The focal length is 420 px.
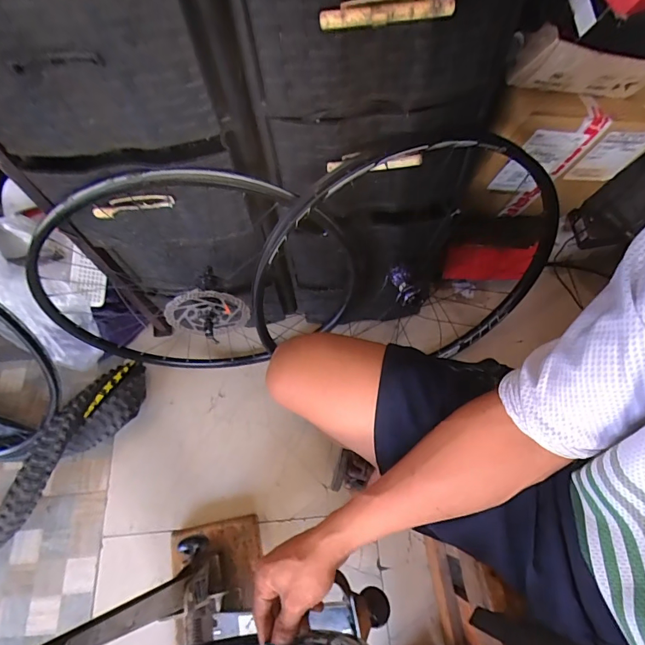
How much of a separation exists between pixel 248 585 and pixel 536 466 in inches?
27.67

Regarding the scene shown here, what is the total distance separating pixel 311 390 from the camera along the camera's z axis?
479 millimetres

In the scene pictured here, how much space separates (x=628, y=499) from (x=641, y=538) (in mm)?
28

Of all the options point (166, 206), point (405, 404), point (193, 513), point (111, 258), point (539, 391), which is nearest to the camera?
point (539, 391)

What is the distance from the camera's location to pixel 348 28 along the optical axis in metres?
0.455

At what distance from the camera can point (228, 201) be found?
0.644 m

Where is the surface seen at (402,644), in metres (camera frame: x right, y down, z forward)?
(0.155, 0.627, 0.815)

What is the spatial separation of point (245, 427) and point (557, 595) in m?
0.724

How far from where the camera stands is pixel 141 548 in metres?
0.907

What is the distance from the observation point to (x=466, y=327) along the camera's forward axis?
98.4 cm

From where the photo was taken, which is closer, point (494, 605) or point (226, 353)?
point (494, 605)

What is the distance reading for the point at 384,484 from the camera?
0.424 m

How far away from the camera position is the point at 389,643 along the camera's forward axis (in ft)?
2.685

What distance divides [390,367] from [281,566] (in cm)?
24.0

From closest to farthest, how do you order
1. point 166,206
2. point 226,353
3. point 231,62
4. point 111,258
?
point 231,62 → point 166,206 → point 111,258 → point 226,353

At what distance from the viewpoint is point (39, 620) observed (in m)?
0.864

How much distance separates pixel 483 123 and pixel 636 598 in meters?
0.591

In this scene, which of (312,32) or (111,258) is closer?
(312,32)

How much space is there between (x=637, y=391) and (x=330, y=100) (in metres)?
0.467

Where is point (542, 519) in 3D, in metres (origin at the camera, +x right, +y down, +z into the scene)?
(0.213, 0.191, 0.406)

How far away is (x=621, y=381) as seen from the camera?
270 mm

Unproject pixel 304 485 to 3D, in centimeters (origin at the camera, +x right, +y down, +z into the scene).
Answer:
(-4.1, 36.8, 94.5)

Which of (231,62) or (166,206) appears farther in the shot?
(166,206)
